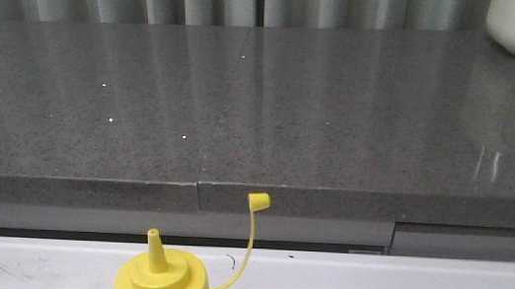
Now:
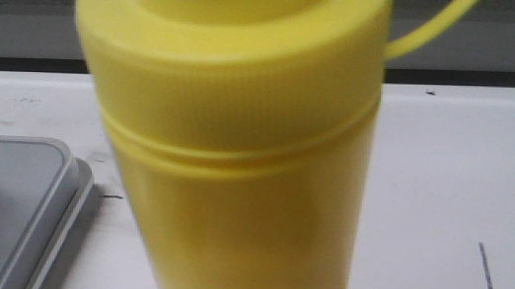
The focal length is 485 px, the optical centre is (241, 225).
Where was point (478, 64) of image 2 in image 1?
[317, 240]
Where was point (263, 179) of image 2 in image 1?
out of view
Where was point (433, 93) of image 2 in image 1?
[292, 256]
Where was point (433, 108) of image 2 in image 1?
[291, 265]
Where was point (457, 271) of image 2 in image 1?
out of view
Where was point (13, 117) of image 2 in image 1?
[33, 273]
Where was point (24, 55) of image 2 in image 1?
[38, 229]
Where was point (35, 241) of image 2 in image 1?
out of view
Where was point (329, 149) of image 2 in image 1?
out of view
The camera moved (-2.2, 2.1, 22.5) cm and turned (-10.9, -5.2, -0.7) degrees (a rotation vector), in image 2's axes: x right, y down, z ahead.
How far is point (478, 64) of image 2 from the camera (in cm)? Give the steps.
Same point in image 1: (317, 240)
Lens distortion: small
With the camera's turn undone = (317, 240) rotated by (10.9, 5.2, 0.7) degrees = (365, 148)
Shift in x = 365 - 478 = -113 px
Pixels from centre = 365 - 241 = 124 px
Depth = (focal length * move right - pixels from centre * move ahead) / shift = (485 * (-2.2) - 124 * 22.5) / (-113) = (-1067 - 2790) / (-113) = -3857 / (-113) = 34.1 cm
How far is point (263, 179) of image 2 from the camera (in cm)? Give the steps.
Same point in image 1: out of view, so can't triangulate
Depth by eye: about 9.2 cm
